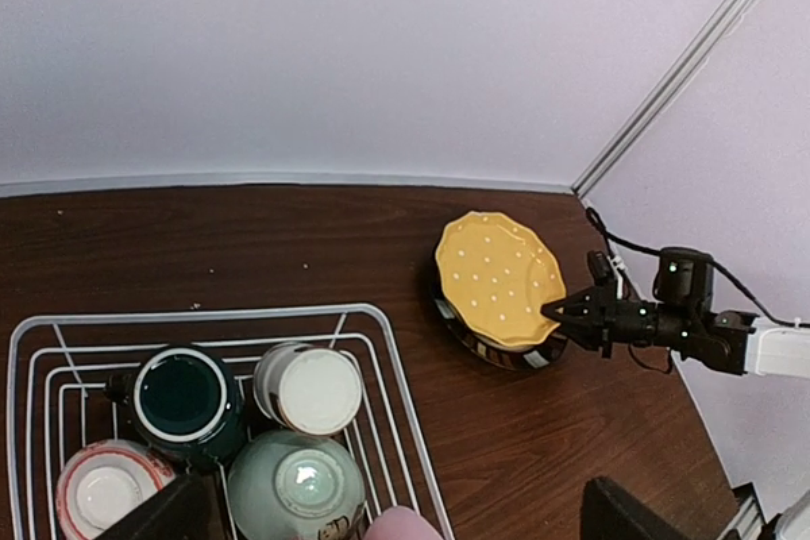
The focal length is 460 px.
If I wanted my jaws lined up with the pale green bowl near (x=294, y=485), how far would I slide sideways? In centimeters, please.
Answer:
7.2 to the left
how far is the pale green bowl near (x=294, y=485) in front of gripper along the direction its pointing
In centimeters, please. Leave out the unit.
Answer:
14.9
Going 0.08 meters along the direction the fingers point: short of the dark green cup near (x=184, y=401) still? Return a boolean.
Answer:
true
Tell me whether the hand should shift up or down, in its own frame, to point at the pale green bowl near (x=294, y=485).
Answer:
down
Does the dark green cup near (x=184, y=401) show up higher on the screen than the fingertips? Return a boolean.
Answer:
true
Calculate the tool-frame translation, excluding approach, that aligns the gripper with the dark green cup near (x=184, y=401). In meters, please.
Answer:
0.146 to the left, 0.114 down
